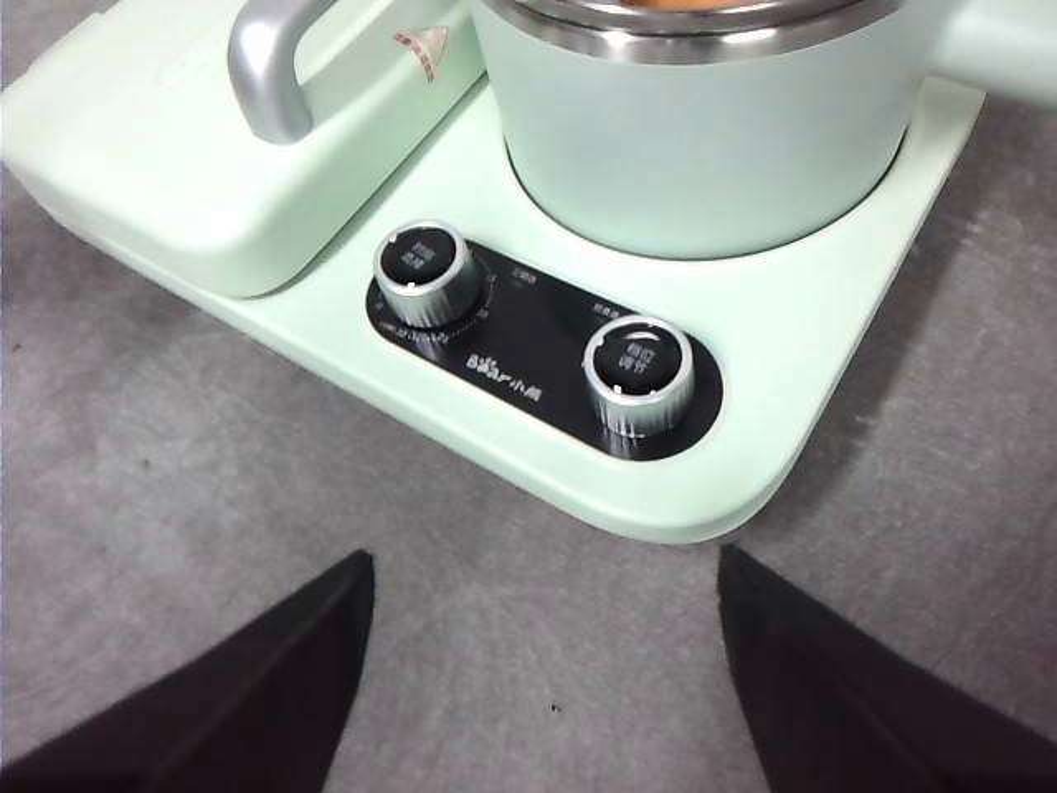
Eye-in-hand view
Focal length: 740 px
1. Would cropping away the right half of the photo leave the pot handle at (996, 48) in it?
no
2. To retreat from the pot handle, should a gripper at the image's centre head right or left in the picture?
left
